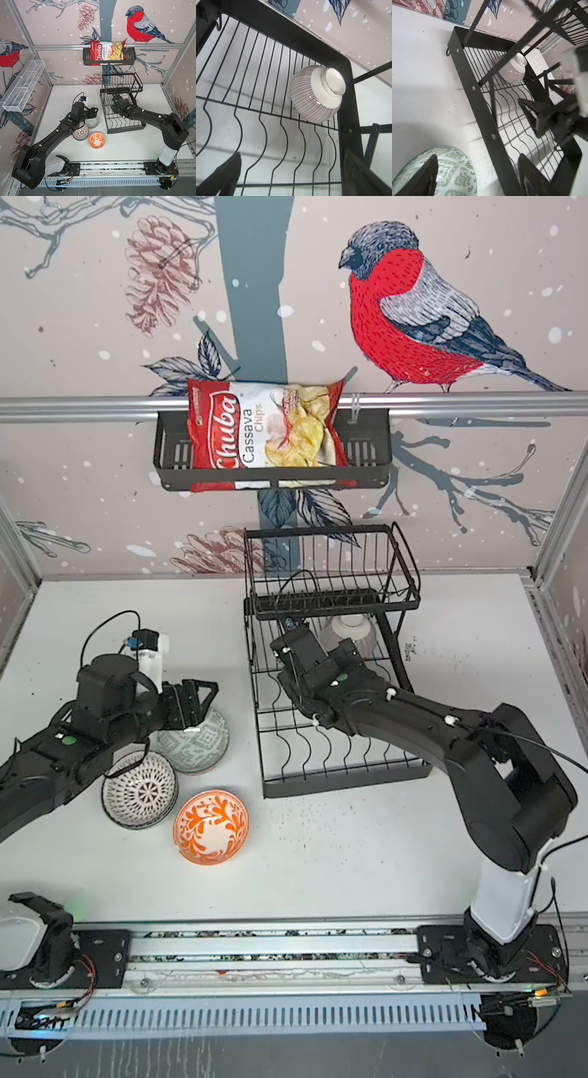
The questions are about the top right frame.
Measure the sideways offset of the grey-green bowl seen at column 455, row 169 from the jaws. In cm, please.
left 3.7 cm
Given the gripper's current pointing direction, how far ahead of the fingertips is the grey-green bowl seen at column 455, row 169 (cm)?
5.7 cm
